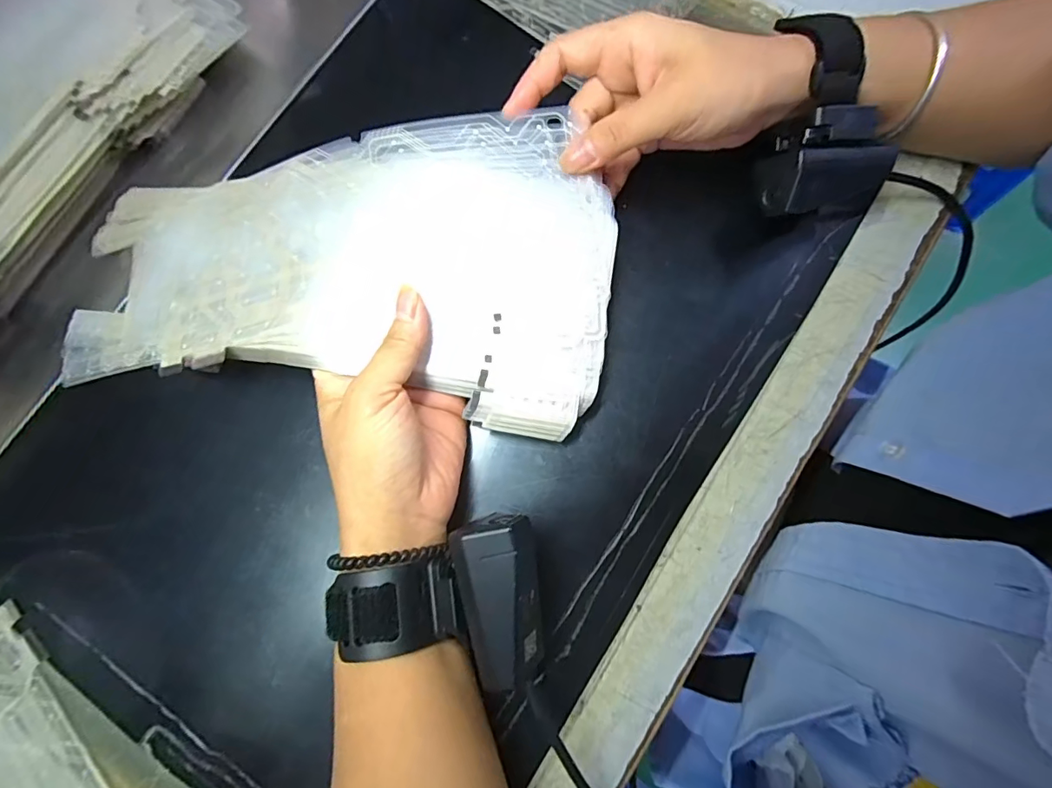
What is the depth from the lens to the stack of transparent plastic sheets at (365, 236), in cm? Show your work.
Opposite edges: (94, 236), (612, 296)
Physical size parallel to the image plane ≈ 28.0 cm
Size in the image = √((612 - 94)² + (296 - 236)²) = 521 px
Focal length ≈ 480 px
Distance from the camera = focal length × physical size / size in the image = 480 × 28.0 / 521 = 25.8 cm
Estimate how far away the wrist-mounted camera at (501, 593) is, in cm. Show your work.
Opposite edges: (484, 517), (519, 689)
Physical size parallel to the image plane ≈ 7.8 cm
Size in the image = √((519 - 484)² + (689 - 517)²) = 176 px
Distance from the camera = focal length × physical size / size in the image = 480 × 7.8 / 176 = 21.3 cm
